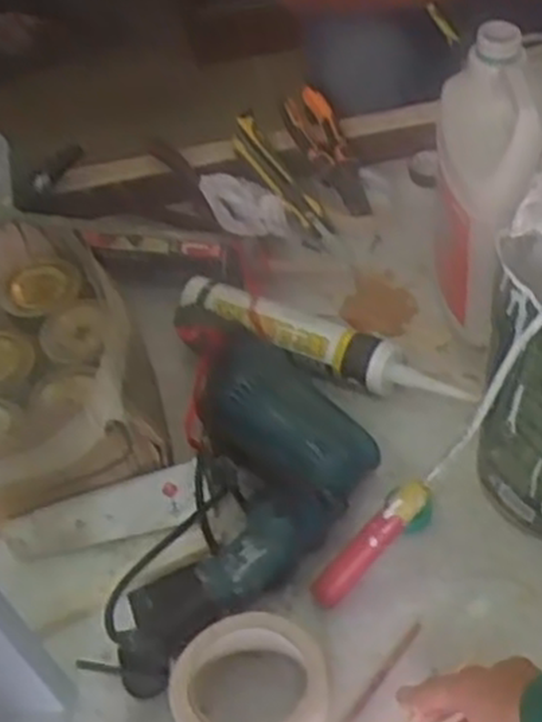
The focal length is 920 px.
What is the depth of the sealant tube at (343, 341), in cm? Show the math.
Endpoints: (185, 283), (474, 401)
Physical span ~ 28.4 cm
Apparent span = sqrt((474 - 185)**2 + (401 - 283)**2) = 312 px
Distance = focal length * physical span / apparent span = 920 * 28.4 / 312 = 83.7 cm
